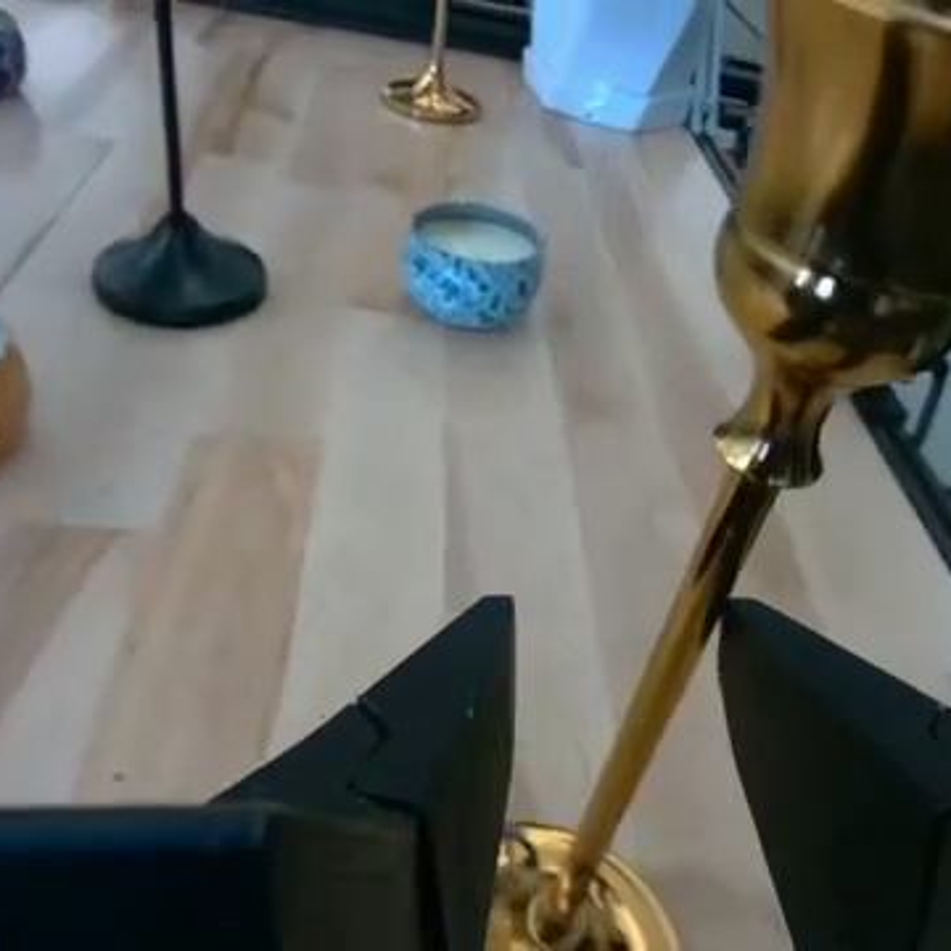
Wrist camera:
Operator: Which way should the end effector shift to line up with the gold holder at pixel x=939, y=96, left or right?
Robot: Right.
